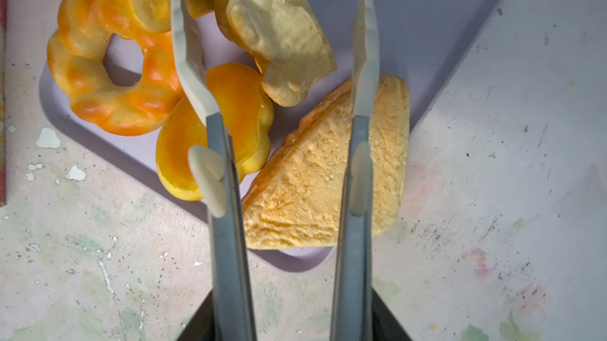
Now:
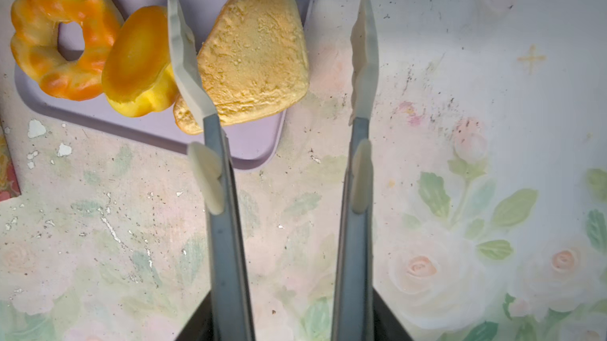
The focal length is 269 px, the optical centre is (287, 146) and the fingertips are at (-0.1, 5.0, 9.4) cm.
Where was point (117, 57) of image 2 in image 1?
[183, 121]
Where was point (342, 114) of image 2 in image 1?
[408, 240]
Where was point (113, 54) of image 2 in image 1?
[178, 114]
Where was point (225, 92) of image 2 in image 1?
[305, 211]
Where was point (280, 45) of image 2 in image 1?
[380, 168]
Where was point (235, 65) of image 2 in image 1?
[325, 181]
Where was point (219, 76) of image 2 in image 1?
[303, 190]
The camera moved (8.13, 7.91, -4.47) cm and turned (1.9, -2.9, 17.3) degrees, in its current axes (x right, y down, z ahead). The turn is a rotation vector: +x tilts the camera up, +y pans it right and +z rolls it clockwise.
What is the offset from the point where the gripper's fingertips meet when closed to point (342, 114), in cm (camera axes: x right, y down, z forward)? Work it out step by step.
In image 1: (408, 240)
Lens distortion: small
With the camera's turn undone = (408, 240) rotated by (-1.9, 2.9, -17.3) degrees = (451, 209)
Shift in x = 451 − 342 = 109 px
Pixels from centre = 451 − 287 = 164 px
Depth = (focal length × move right − pixels from centre × move ahead) / shift = (269 × 8.13 − 164 × (-4.47)) / 109 = (2186.97 − (-733.08)) / 109 = 2920.05 / 109 = 26.8 cm
Right of the camera ≈ 5.5 cm
Down from the camera ≈ -3.0 cm
Offset = (right, down, depth) − fingertips = (5.5, -3.0, 26.8) − (-0.1, 5.0, 9.4) = (5.6, -8.0, 17.4) cm
Between the fingers? no
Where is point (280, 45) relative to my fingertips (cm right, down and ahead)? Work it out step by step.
In image 1: (380, 168)
Lens distortion: small
With the camera's turn undone = (380, 168) rotated by (-1.9, 2.9, -17.3) degrees = (399, 146)
Shift in x = 399 − 280 = 119 px
Pixels from centre = 399 − 287 = 112 px
Depth = (focal length × move right − pixels from centre × move ahead) / shift = (269 × 8.13 − 112 × (-4.47)) / 119 = (2186.97 − (-500.64)) / 119 = 2687.61 / 119 = 22.6 cm
Right of the camera ≈ -0.6 cm
Down from the camera ≈ -8.0 cm
Offset = (right, down, depth) − fingertips = (-0.6, -8.0, 22.6) − (-0.1, 5.0, 9.4) = (-0.5, -13.0, 13.2) cm
Between the fingers? no
